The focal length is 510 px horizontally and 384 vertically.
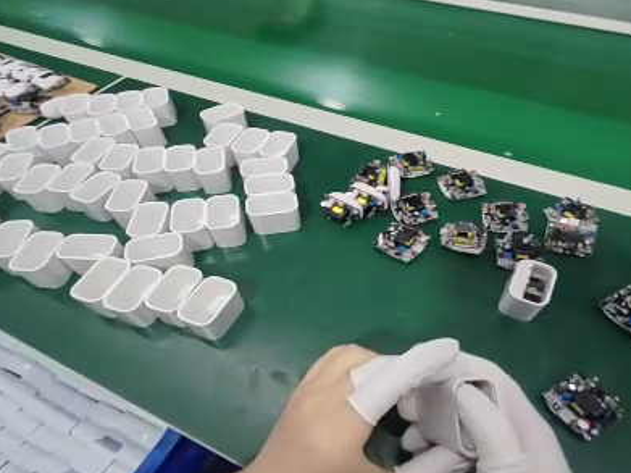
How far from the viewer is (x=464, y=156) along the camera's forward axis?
20.48 inches

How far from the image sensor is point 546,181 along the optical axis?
484 millimetres

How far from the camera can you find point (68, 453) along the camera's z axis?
31.70 inches

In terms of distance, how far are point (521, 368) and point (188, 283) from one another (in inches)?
9.82

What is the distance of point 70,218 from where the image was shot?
1.703 feet

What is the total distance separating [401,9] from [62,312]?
30.29 inches

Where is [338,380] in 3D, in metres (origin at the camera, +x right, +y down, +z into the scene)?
(0.014, 0.093, 0.298)

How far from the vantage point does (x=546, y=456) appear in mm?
282

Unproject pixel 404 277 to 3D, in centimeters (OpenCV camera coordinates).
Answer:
(7.6, 4.2, 44.8)

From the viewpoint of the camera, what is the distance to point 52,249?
1.424 ft

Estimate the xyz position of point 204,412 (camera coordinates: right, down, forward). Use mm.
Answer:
(-72, 150, 407)

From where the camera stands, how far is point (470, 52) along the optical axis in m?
0.709

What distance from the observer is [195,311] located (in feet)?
1.300

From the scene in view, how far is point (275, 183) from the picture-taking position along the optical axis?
0.461m
